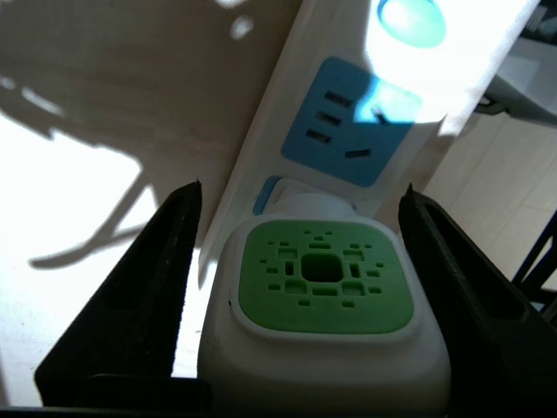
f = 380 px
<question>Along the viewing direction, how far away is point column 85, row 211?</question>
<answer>Close to 16.8 cm.</answer>
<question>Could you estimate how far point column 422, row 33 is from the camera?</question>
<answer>It's 13.1 cm away.</answer>
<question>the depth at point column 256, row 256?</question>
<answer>Somewhere near 8.7 cm.</answer>
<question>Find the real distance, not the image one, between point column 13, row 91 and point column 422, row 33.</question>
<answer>My estimate is 14.8 cm.</answer>
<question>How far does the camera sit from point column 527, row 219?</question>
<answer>Somewhere near 130.4 cm.</answer>
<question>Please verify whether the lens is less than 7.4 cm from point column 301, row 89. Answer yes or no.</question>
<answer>No</answer>
